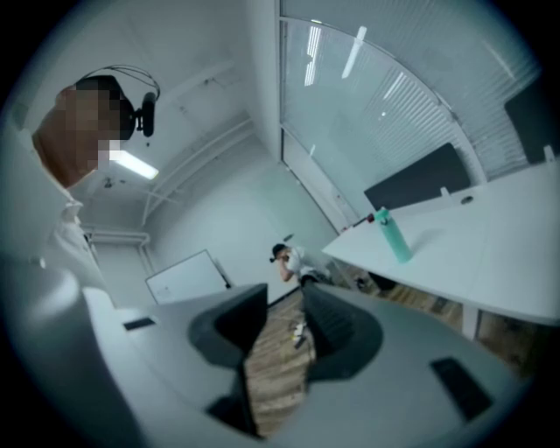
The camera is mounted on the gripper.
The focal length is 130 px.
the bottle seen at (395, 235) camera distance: 0.39 m.
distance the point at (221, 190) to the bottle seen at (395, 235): 3.11 m.
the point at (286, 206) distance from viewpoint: 2.58 m.
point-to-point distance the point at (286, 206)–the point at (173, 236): 2.88 m.
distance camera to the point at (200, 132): 2.18 m.
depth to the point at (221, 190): 2.82 m.
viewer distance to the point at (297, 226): 2.54 m.
